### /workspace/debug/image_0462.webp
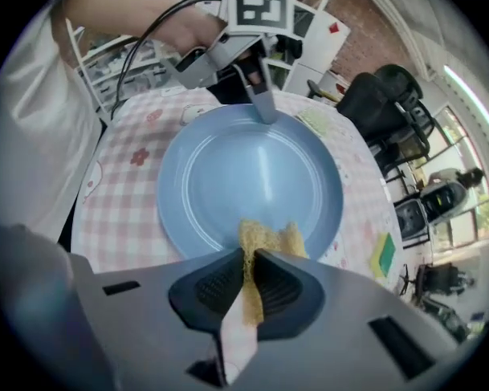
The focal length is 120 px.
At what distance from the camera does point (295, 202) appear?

~16.7 centimetres

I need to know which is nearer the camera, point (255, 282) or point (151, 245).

Point (255, 282)

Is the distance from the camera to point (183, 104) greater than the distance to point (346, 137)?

No

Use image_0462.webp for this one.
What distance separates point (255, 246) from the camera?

~10.7 centimetres

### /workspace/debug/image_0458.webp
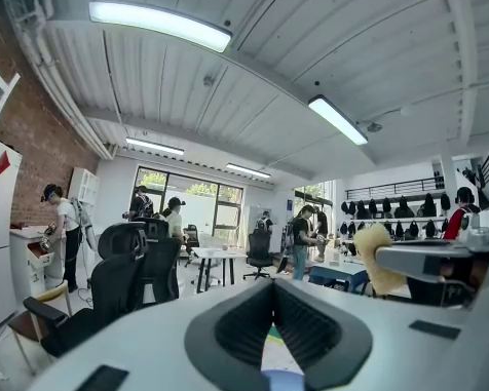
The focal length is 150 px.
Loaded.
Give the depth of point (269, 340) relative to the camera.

~40.2 centimetres

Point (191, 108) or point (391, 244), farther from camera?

Point (191, 108)

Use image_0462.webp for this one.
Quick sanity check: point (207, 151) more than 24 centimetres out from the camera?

No

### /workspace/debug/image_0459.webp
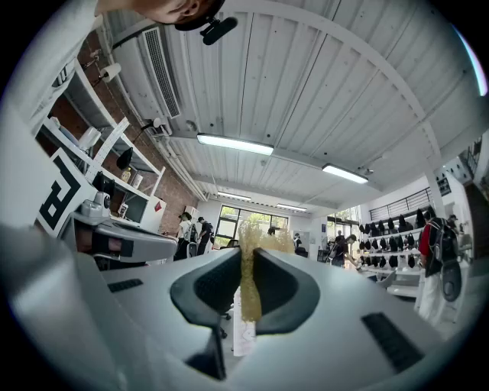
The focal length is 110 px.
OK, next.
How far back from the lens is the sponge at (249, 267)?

~10.2 centimetres

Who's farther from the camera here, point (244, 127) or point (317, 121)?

Point (244, 127)

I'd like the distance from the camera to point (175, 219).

~339.0 centimetres

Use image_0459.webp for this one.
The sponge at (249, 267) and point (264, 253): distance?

~2.8 centimetres

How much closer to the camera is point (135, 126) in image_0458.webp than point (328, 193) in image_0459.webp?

78.4 centimetres

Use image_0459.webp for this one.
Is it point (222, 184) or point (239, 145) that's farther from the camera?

Point (222, 184)

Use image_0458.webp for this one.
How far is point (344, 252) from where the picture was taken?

~238.8 centimetres

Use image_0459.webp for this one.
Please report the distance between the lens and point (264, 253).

~9.2 centimetres

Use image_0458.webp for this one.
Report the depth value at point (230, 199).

~526.6 centimetres

